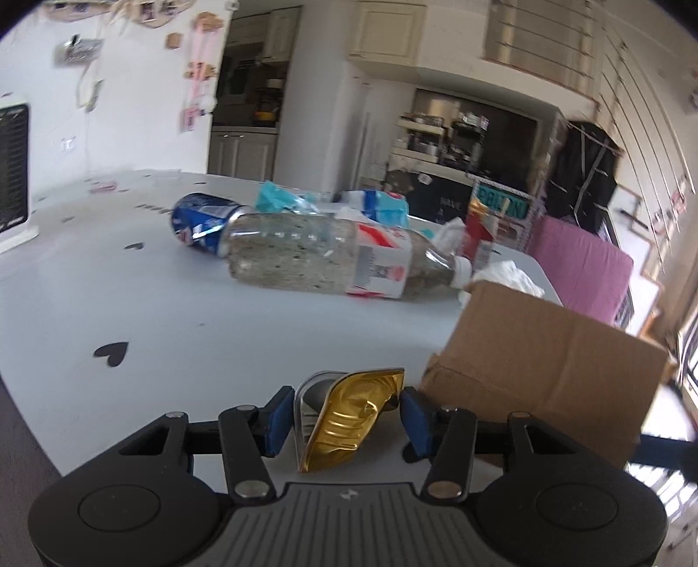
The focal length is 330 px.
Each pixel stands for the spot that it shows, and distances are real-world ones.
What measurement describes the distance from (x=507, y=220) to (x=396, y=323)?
1943 millimetres

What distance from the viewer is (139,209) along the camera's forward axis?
0.464 metres

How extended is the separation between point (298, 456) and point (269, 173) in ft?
8.372

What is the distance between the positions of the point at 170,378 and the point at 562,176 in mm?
2149

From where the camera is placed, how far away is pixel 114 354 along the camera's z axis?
17.5cm

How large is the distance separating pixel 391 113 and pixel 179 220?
2474 mm

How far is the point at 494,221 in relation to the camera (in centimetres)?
32.0

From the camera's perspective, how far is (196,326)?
0.220 meters

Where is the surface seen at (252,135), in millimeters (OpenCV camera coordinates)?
(-763, -1441, 2211)

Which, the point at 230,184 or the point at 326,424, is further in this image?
the point at 230,184

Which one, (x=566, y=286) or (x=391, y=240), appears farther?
(x=566, y=286)

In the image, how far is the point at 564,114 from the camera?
136.9 cm

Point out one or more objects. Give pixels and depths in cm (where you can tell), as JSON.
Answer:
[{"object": "white table", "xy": [131, 305], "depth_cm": 22.6}, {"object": "white heater", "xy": [13, 166]}, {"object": "blue can", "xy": [201, 220], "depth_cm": 29.9}, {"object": "crumpled gold foil wrapper", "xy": [349, 419], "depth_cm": 12.8}, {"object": "red pack", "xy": [478, 231], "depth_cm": 32.2}, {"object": "brown cardboard box", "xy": [545, 371]}]

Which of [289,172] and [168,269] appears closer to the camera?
[168,269]

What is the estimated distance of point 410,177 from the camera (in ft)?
6.751

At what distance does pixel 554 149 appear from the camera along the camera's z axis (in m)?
1.513

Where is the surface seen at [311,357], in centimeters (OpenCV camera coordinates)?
(-2.5, 2.6, 21.4)

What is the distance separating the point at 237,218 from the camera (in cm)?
26.8
